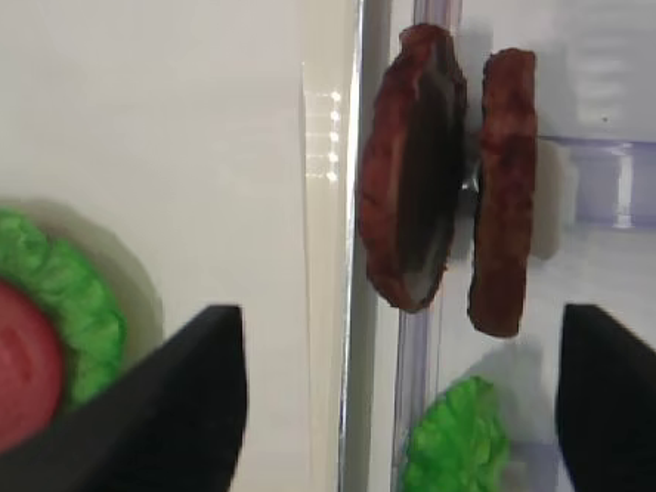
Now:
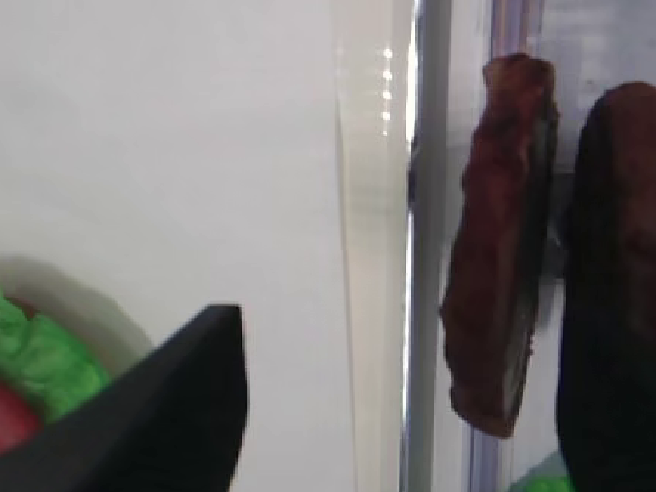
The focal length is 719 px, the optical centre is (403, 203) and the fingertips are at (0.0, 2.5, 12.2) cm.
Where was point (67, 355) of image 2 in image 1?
[77, 270]
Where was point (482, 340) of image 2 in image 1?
[380, 210]
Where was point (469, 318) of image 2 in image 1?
[372, 195]
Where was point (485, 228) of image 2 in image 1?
[384, 131]
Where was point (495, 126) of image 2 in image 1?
[398, 66]
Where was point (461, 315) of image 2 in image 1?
[368, 194]
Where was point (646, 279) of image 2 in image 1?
[492, 166]
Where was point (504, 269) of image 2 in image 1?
[396, 158]
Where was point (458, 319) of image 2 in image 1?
[366, 197]
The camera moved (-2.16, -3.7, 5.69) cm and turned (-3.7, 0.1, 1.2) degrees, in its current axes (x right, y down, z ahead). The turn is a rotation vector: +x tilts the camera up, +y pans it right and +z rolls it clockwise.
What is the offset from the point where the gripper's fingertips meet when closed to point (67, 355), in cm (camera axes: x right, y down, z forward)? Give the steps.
Match in image 1: (77, 270)
Lens distortion: small
Without the rotation = (77, 270) rotated by (3.7, -0.1, -1.2) degrees = (78, 230)
Disparity in y = 230 - 355 = -125 px
Pixels from centre = 230 - 203 = 27 px
Depth = (focal length × move down - pixels from centre × move ahead) / disparity = (719 × (-3.7) - 27 × 5.69) / (-125) = (-2660.3 - 153.63) / (-125) = -2813.93 / (-125) = 22.5 cm
Right of the camera = (x - centre x) × depth / focal length = (67 - 403) × 22.5 / 719 = -10.5 cm
Down from the camera = (y - centre y) × depth / focal length = (355 - 203) × 22.5 / 719 = 4.8 cm
Offset = (right, down, depth) - fingertips = (-10.5, 4.8, 22.5) - (0.0, 2.5, 12.2) = (-10.5, 2.3, 10.3) cm
Would closing now pinch that exact spot? no
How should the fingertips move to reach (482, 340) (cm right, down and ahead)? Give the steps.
Match in image 1: (380, 210)
Lens distortion: small
Without the rotation = (380, 210) rotated by (3.7, -0.1, -1.2) degrees = (378, 164)
Disparity in y = 164 - 340 = -176 px
Pixels from centre = 164 - 203 = -39 px
Depth = (focal length × move down - pixels from centre × move ahead) / disparity = (719 × (-3.7) - (-39) × 5.69) / (-176) = (-2660.3 - (-221.91)) / (-176) = -2438.39 / (-176) = 13.9 cm
Right of the camera = (x - centre x) × depth / focal length = (482 - 403) × 13.9 / 719 = 1.5 cm
Down from the camera = (y - centre y) × depth / focal length = (340 - 203) × 13.9 / 719 = 2.6 cm
Offset = (right, down, depth) - fingertips = (1.5, 2.6, 13.9) - (0.0, 2.5, 12.2) = (1.5, 0.1, 1.7) cm
Would closing now pinch that exact spot? maybe
